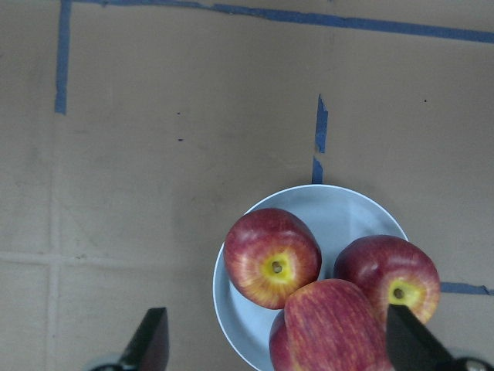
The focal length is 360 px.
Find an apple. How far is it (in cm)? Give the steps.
Pixel: (272, 251)
Endpoints: (234, 285), (306, 225)
Size in the image = sqrt((306 - 234)**2 + (285 - 225)**2) = 94 px
True size ~ 7.1 cm
Depth = focal length * true size / size in the image = 360 * 7.1 / 94 = 27.2 cm
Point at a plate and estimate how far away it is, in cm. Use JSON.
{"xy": [338, 214], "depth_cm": 32.7}
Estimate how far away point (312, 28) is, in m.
0.324
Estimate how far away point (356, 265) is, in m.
0.278
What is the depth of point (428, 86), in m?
0.331
